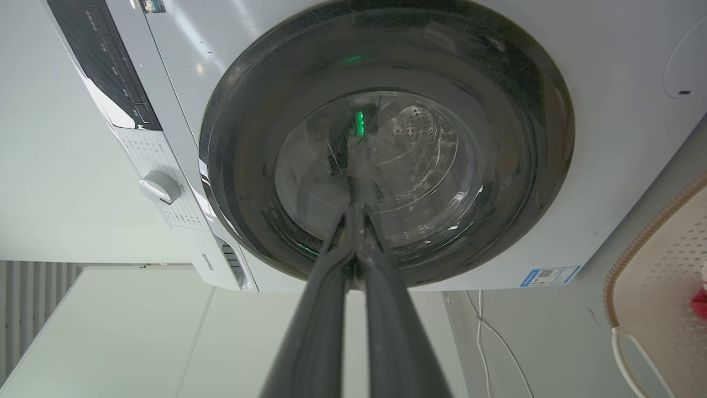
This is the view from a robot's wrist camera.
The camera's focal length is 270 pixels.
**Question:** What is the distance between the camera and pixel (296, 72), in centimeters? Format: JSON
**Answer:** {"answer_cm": 26.5}

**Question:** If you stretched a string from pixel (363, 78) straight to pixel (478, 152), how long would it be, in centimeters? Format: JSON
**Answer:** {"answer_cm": 18.8}

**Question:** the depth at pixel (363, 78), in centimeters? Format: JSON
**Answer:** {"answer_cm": 27.5}

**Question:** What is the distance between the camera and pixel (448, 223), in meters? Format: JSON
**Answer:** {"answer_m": 0.471}

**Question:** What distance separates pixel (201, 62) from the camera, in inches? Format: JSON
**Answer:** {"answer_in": 11.3}

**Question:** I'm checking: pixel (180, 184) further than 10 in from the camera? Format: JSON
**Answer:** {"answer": true}

